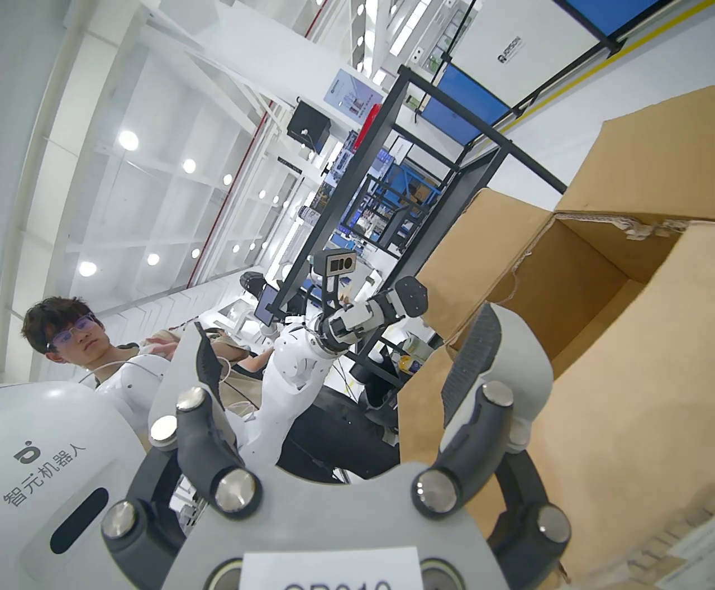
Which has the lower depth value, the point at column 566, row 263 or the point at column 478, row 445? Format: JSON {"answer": "point at column 478, row 445"}
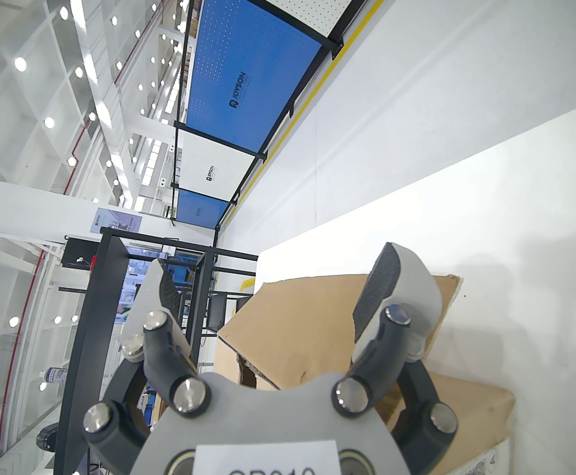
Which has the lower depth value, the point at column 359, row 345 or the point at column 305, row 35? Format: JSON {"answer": "point at column 359, row 345"}
